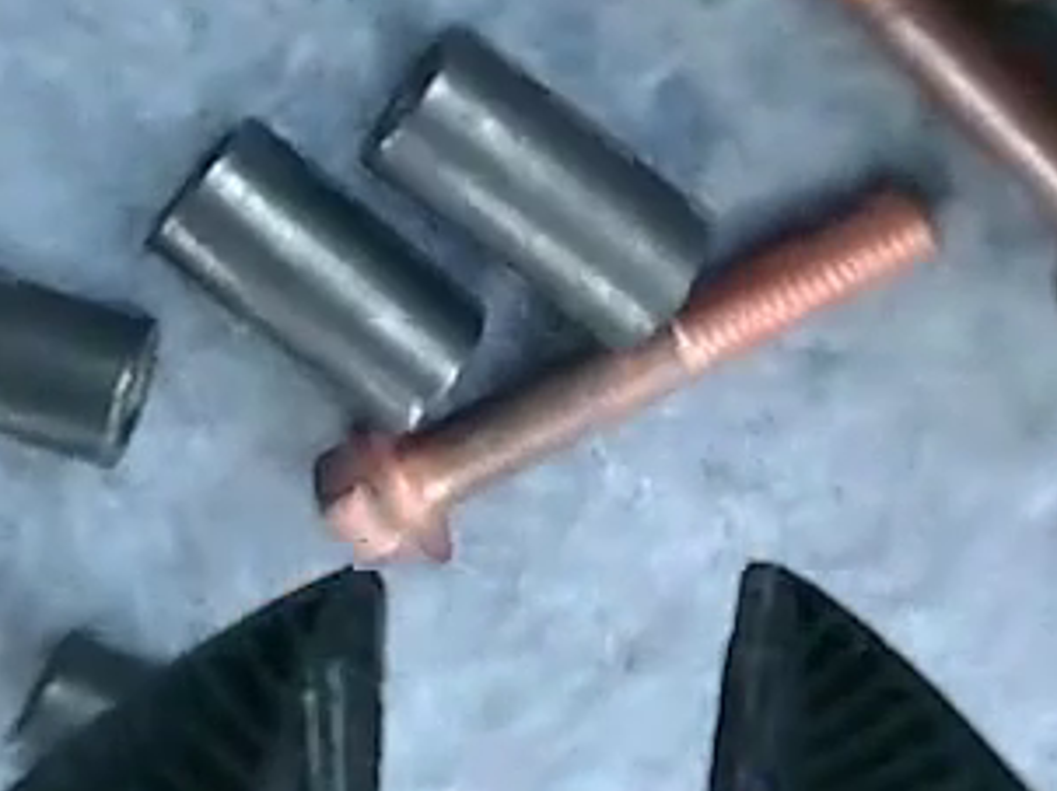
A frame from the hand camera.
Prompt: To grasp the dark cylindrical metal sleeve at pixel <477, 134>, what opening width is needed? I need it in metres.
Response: approx. 0.017 metres

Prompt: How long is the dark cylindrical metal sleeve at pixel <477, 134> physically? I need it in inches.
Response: approx. 1.4 inches

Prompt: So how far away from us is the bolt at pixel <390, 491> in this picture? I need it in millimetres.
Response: approx. 182 millimetres

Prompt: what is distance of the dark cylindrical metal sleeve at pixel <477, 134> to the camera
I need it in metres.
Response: approx. 0.158 metres

